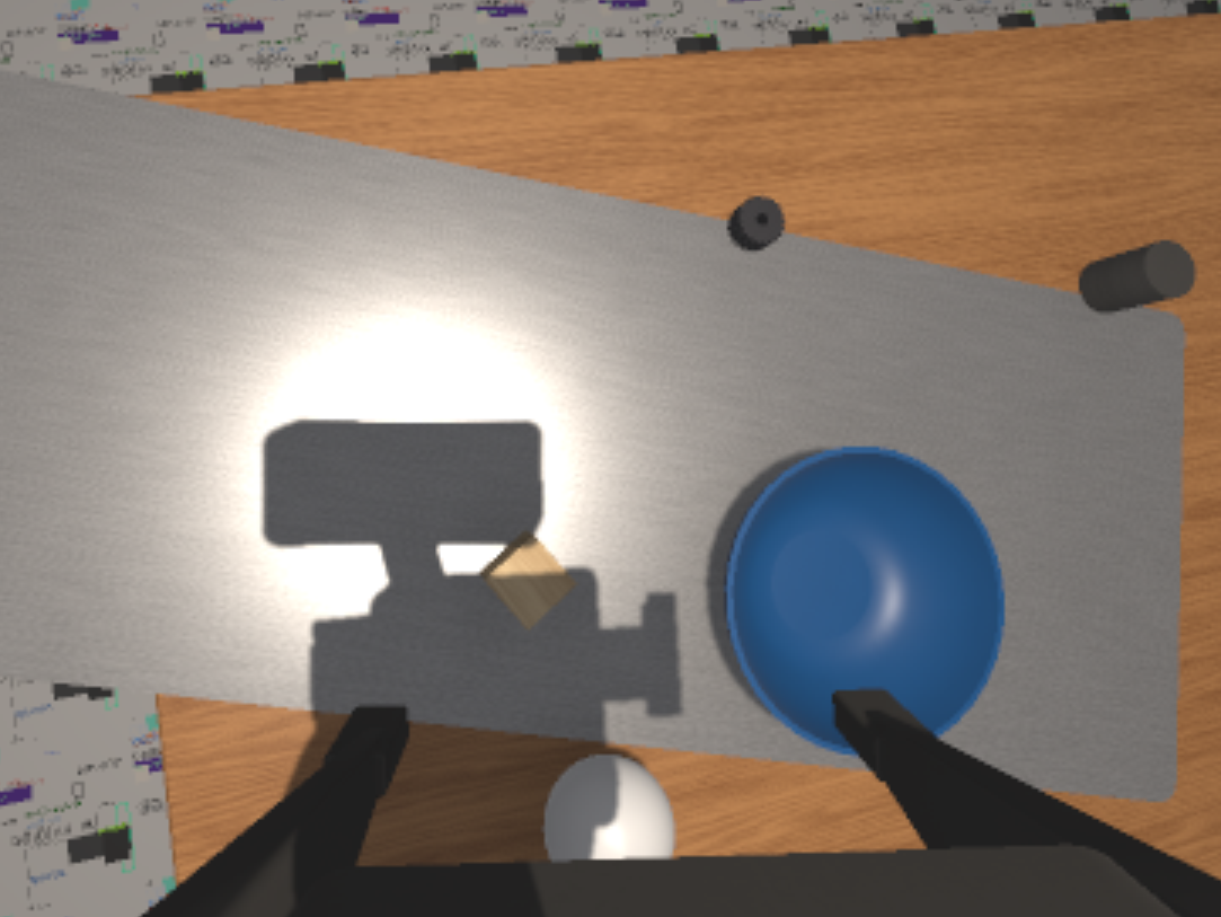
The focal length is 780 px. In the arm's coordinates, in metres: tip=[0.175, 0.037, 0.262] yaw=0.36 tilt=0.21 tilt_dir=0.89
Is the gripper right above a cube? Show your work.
Cube: at (529, 580)
Spot straight below the gripper: (505, 579)
Offset right in the picture: about 0.010 m
Offset up in the picture: about -0.001 m
Picture right, in the arm's axes = (cos(yaw), sin(yaw)) = (cos(0.36), sin(0.36)) = (0.936, 0.352)
Picture up, in the arm's axes = (-sin(yaw), cos(yaw)) = (-0.352, 0.936)
Move = offset right * picture right + offset up * picture up = 0.010 * (0.936, 0.352) + (-0.001) * (-0.352, 0.936) = (0.010, 0.003) m
Target = tip + move = (0.175, 0.037) + (0.010, 0.003) = (0.185, 0.040) m
Distance to move = sqrt(0.010^2 + 0.003^2) = 0.010 m
Lined up (within 0.02 m)? 0.010 < 0.02, so yes
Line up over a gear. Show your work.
Gear: at (755, 225)
Spot straight below the gripper: (505, 579)
Offset right in the picture: about 0.136 m
Offset up in the picture: about 0.168 m
Picture right, in the arm's axes = (cos(yaw), sin(yaw)) = (cos(0.36), sin(0.36)) = (0.936, 0.352)
Picture up, in the arm's axes = (-sin(yaw), cos(yaw)) = (-0.352, 0.936)
Move = offset right * picture right + offset up * picture up = 0.136 * (0.936, 0.352) + 0.168 * (-0.352, 0.936) = (0.068, 0.205) m
Target = tip + move = (0.175, 0.037) + (0.068, 0.205) = (0.243, 0.242) m
Distance to move = sqrt(0.068^2 + 0.205^2) = 0.216 m
Lined up before moving (within 0.02 m)? 0.216 >= 0.02, so no
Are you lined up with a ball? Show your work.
Ball: at (607, 813)
Spot straight below the gripper: (505, 579)
Offset right in the picture: about 0.036 m
Offset up in the picture: about -0.093 m
Picture right, in the arm's axes = (cos(yaw), sin(yaw)) = (cos(0.36), sin(0.36)) = (0.936, 0.352)
Picture up, in the arm's axes = (-sin(yaw), cos(yaw)) = (-0.352, 0.936)
Move = offset right * picture right + offset up * picture up = 0.036 * (0.936, 0.352) + (-0.093) * (-0.352, 0.936) = (0.066, -0.074) m
Target = tip + move = (0.175, 0.037) + (0.066, -0.074) = (0.241, -0.037) m
Distance to move = sqrt(0.066^2 + (-0.074)^2) = 0.099 m
Lined up (within 0.02 m)? 0.099 >= 0.02, so no
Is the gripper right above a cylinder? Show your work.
Cylinder: at (1138, 279)
Spot straight below the gripper: (505, 579)
Offset right in the picture: about 0.338 m
Offset up in the picture: about 0.135 m
Picture right, in the arm's axes = (cos(yaw), sin(yaw)) = (cos(0.36), sin(0.36)) = (0.936, 0.352)
Picture up, in the arm's axes = (-sin(yaw), cos(yaw)) = (-0.352, 0.936)
Move = offset right * picture right + offset up * picture up = 0.338 * (0.936, 0.352) + 0.135 * (-0.352, 0.936) = (0.269, 0.245) m
Target = tip + move = (0.175, 0.037) + (0.269, 0.245) = (0.444, 0.282) m
Distance to move = sqrt(0.269^2 + 0.245^2) = 0.364 m
Lined up (within 0.02 m)? 0.364 >= 0.02, so no
